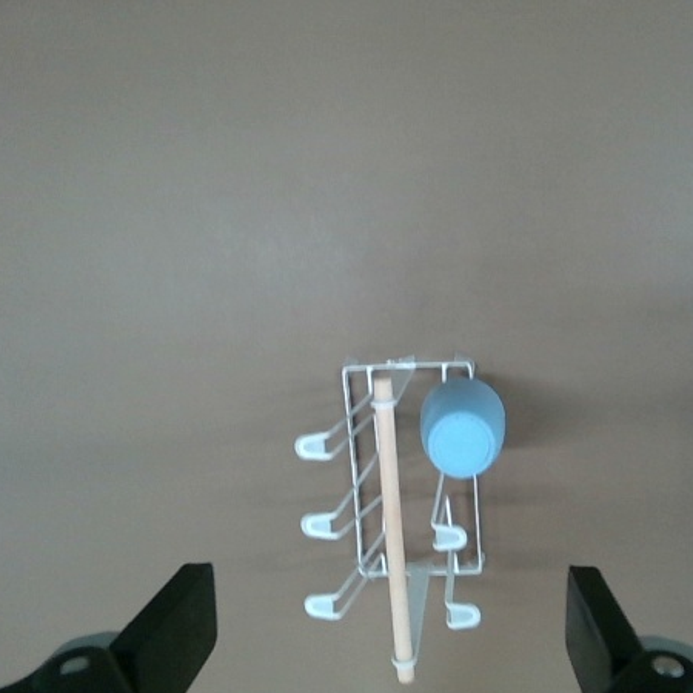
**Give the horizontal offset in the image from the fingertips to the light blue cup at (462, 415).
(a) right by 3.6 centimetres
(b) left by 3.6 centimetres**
a

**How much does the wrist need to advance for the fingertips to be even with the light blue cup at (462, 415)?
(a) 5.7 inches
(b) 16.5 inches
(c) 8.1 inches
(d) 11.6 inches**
d

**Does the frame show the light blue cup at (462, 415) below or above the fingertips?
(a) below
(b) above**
b

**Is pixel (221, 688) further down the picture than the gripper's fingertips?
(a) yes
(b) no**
a

